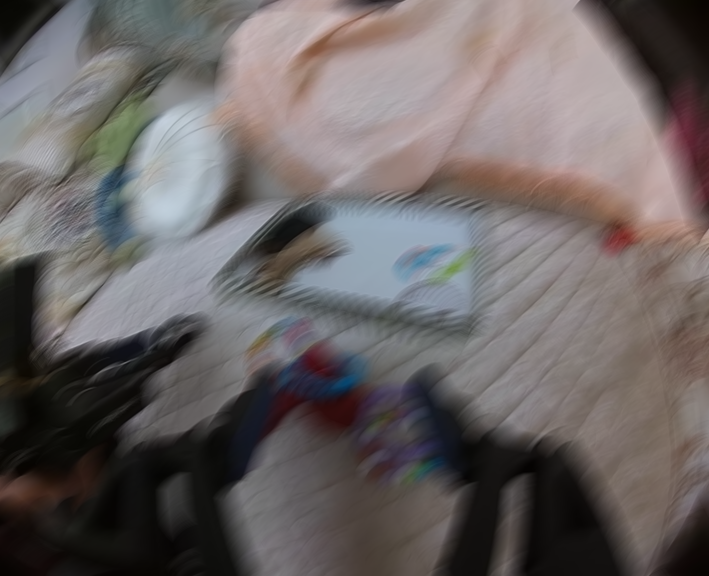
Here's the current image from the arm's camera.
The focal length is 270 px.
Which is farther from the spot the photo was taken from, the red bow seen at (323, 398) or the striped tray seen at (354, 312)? The striped tray
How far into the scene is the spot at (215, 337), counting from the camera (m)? 0.317 m
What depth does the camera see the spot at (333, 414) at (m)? 0.204 m
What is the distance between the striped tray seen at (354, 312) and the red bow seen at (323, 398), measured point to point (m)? 0.098 m
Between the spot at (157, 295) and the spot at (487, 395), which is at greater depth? The spot at (157, 295)
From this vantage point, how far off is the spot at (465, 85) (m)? 0.289 m
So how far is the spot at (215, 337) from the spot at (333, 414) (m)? 0.197 m
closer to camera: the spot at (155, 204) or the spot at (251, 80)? The spot at (251, 80)
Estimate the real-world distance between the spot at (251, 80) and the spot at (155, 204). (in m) 0.360 m
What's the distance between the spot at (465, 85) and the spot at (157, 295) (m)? 0.640 m
